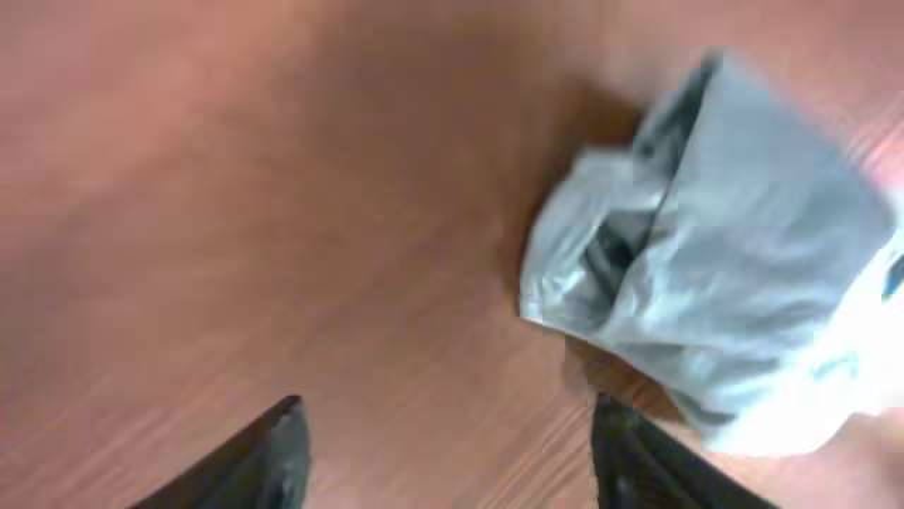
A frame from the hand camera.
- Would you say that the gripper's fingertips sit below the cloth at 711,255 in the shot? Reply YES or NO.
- YES
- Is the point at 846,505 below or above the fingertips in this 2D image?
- below
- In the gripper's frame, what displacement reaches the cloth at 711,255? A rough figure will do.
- right by 12 cm, down by 2 cm and forward by 12 cm
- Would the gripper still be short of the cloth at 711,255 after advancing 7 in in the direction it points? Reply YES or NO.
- NO
